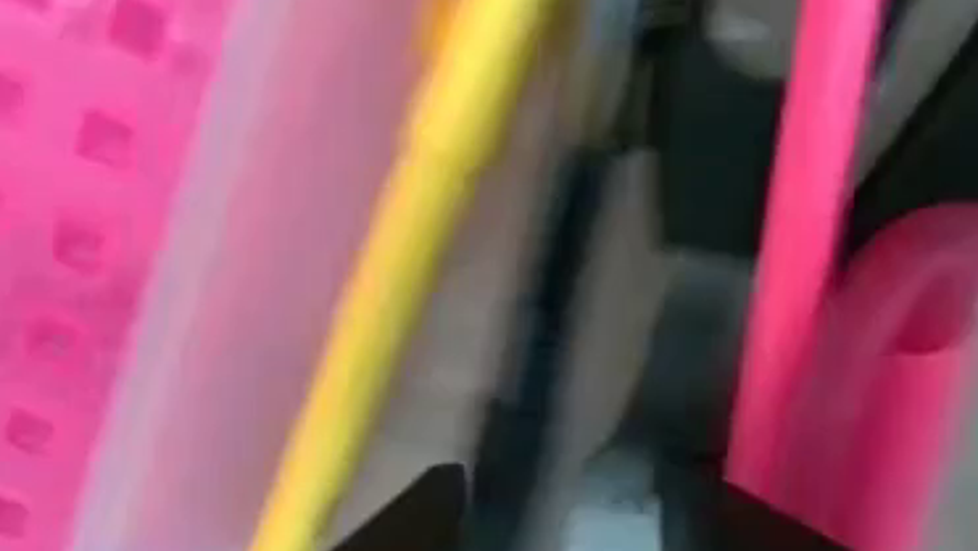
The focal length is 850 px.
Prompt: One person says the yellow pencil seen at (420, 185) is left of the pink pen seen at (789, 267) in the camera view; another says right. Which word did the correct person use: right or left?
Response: left

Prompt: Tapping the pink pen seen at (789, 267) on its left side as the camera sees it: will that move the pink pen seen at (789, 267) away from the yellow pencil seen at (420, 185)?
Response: yes

